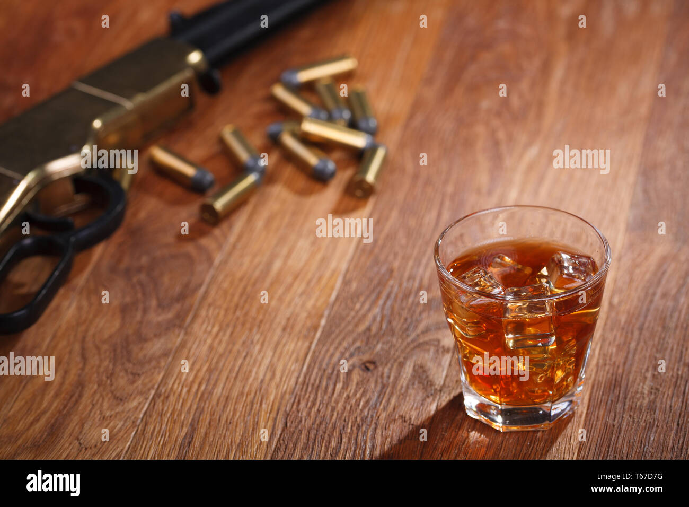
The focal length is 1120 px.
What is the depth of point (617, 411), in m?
0.543
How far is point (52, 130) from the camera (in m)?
0.697
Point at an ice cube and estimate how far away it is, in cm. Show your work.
Location: (528, 318)
Edges: (526, 286), (530, 347)
Size in pixels = √((530 - 526)² + (347 - 286)²) = 61 px
Real size ≈ 2.7 cm
Depth = focal length · real size / size in pixels = 1120 · 2.7 / 61 = 49.6 cm
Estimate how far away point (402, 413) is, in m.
0.554
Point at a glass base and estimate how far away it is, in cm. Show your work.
Location: (519, 412)
Edges: (467, 410), (572, 412)
Size in pixels = √((572 - 467)² + (412 - 410)²) = 105 px
Real size ≈ 5.0 cm
Depth = focal length · real size / size in pixels = 1120 · 5.0 / 105 = 53.3 cm
